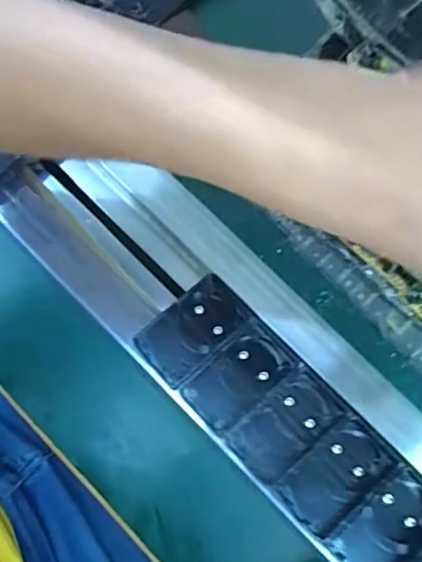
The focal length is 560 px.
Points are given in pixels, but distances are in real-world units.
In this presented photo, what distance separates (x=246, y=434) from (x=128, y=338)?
0.100 m

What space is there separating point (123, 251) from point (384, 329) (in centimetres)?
21.2

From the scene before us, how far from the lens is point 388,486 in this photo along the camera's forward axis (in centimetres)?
34.7

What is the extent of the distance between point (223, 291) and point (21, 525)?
325 mm

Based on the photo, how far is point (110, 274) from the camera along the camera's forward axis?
39.4 centimetres

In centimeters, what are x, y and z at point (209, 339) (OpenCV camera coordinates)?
(-0.1, 4.1, 37.7)

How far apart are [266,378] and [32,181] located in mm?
222

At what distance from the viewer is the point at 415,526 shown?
34.3 cm

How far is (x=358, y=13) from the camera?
299 mm

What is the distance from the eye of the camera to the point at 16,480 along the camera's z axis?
0.522 meters

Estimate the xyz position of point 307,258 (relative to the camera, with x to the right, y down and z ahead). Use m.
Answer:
(0.077, -0.017, 0.455)

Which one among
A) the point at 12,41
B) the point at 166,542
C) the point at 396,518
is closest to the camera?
the point at 12,41

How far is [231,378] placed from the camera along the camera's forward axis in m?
0.366

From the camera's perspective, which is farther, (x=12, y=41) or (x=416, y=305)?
(x=416, y=305)

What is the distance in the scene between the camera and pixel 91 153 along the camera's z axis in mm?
259

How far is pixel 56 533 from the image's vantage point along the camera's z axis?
533 millimetres

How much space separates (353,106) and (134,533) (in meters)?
0.328

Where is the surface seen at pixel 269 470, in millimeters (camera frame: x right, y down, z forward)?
(37, 120, 343)

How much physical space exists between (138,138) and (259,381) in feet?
0.647

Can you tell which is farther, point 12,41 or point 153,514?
point 153,514

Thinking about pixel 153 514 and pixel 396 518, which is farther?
pixel 153 514

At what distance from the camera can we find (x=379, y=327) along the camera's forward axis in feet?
1.447

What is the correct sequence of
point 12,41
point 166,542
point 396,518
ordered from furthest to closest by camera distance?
point 166,542 → point 396,518 → point 12,41
